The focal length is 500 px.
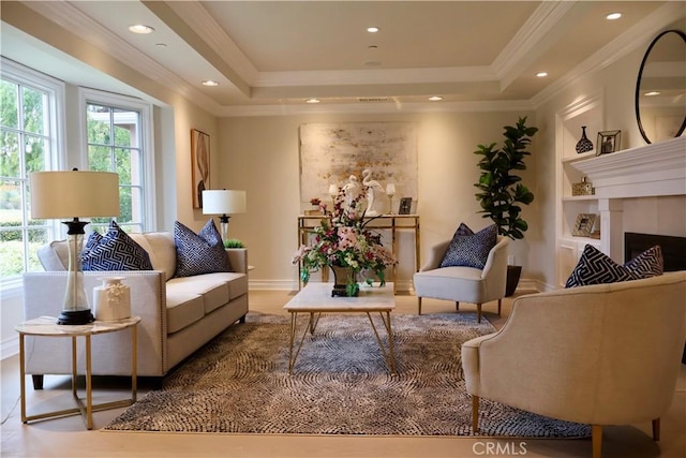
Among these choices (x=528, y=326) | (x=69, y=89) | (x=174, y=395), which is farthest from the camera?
(x=69, y=89)

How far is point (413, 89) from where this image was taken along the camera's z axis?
5734 millimetres

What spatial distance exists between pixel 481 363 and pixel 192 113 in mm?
4575

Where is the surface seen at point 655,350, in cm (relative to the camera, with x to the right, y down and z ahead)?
(119, 46, 191)

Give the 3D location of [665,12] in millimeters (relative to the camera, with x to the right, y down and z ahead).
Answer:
(2167, -1457, 3367)

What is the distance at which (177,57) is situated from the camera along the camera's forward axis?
4.27 metres

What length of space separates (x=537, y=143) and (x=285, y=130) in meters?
3.14

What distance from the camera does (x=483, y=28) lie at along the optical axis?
433 centimetres

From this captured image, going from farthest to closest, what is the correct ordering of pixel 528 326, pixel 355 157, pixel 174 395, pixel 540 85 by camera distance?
pixel 355 157 → pixel 540 85 → pixel 174 395 → pixel 528 326

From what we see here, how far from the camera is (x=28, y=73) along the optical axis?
3.81m

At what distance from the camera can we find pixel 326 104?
20.6 feet

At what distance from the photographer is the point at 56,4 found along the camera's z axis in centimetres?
312

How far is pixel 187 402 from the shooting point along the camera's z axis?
104 inches

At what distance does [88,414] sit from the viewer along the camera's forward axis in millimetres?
2377

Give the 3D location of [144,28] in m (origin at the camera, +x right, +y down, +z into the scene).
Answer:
(-1.43, -1.44, 3.59)

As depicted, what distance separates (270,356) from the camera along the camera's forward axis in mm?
3463

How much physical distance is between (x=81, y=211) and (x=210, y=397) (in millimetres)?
1176

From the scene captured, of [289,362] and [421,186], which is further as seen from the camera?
[421,186]

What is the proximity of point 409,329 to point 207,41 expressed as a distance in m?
3.03

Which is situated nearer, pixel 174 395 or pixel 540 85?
pixel 174 395

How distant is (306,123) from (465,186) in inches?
85.7

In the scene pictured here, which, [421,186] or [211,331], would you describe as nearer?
[211,331]

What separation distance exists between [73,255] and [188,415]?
3.22 ft
